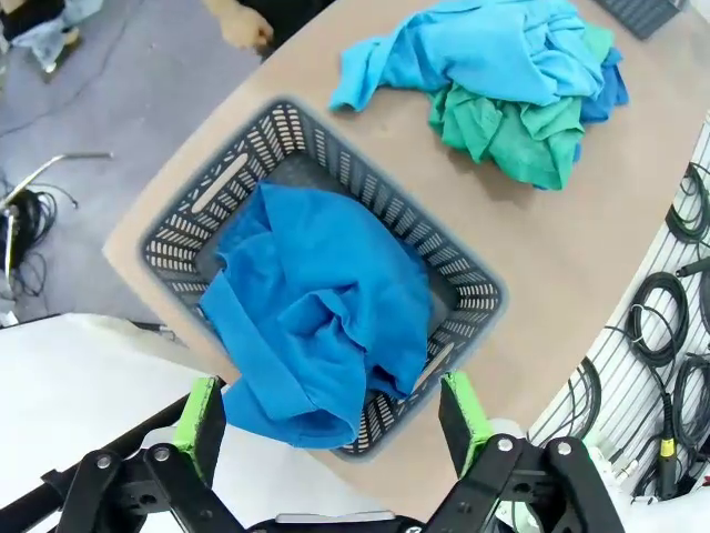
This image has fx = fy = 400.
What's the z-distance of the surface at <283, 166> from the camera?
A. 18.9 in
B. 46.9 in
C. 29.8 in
A. 18.9 in
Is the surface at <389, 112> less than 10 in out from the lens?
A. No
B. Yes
A. No
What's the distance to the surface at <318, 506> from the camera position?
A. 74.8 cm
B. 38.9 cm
A. 74.8 cm
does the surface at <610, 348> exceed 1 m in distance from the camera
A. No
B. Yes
A. No
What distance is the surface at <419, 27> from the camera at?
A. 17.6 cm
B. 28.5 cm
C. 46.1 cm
C. 46.1 cm
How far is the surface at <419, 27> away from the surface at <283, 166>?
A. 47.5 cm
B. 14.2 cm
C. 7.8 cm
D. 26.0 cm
D. 26.0 cm
